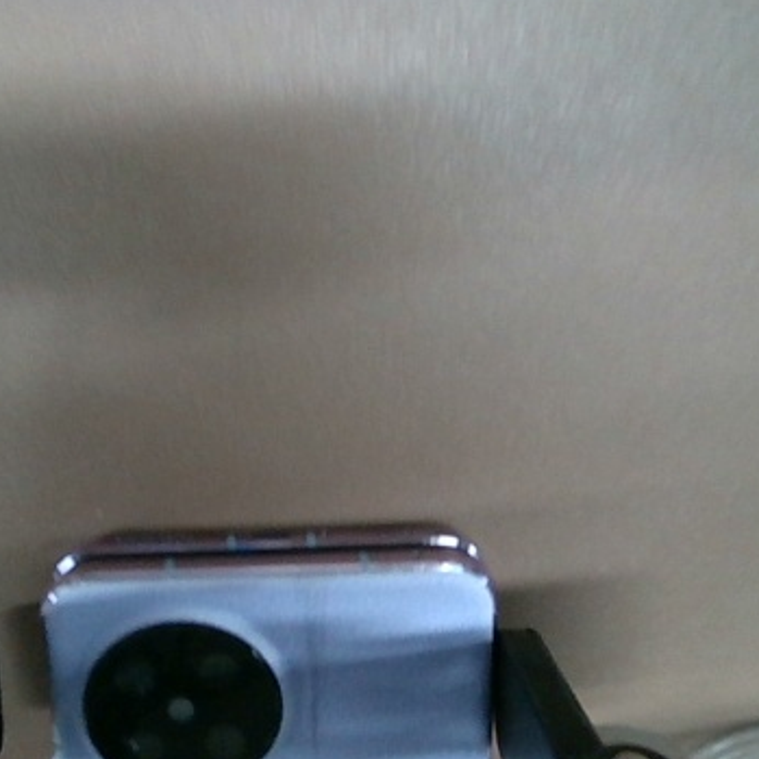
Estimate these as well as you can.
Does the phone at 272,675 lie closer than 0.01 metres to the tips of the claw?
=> no
